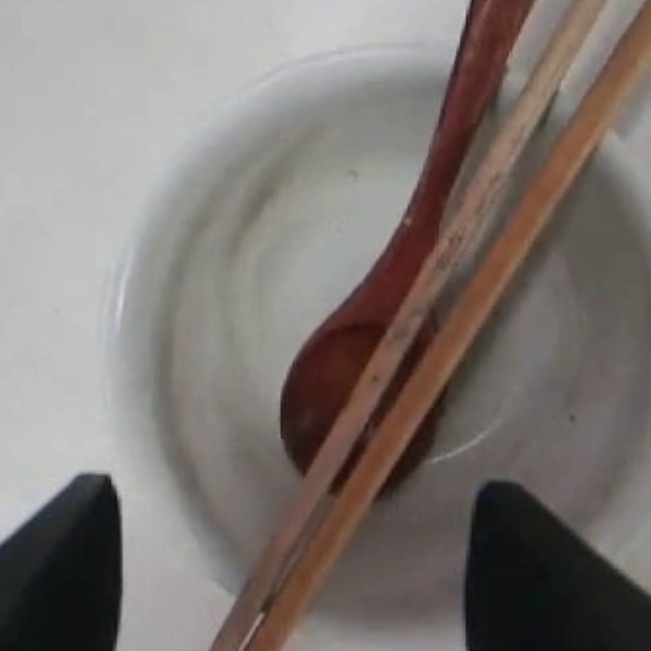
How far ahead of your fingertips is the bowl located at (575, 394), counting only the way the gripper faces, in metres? 0.112 meters
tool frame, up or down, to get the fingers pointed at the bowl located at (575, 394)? down
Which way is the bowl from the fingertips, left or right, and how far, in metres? 0.075 meters right
